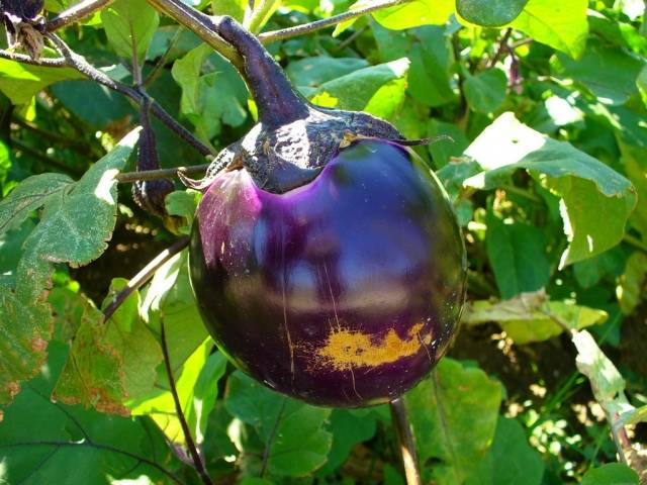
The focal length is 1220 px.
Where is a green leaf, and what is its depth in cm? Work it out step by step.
Location: (561, 180)
Edge pixels: (484, 131), (624, 228)
Size in pixels = sqrt((624 - 484)^2 + (228 - 131)^2) = 170 px
Real size ≈ 8.8 cm
Depth = focal length * real size / size in pixels = 1220 * 8.8 / 170 = 63.2 cm
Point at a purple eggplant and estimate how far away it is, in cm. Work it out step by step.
Location: (322, 248)
Edge pixels: (225, 17), (380, 402)
Size in pixels = sqrt((380 - 225)^2 + (402 - 17)^2) = 415 px
Real size ≈ 16.3 cm
Depth = focal length * real size / size in pixels = 1220 * 16.3 / 415 = 47.9 cm
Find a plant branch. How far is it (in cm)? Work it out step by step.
Location: (126, 91)
Edge pixels: (45, 34), (211, 154)
Size in pixels = sqrt((211 - 45)^2 + (154 - 34)^2) = 205 px
Real size ≈ 10.0 cm
Depth = focal length * real size / size in pixels = 1220 * 10.0 / 205 = 59.5 cm
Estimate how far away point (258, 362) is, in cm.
49.1
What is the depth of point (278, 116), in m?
0.502
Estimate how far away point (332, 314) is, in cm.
47.0
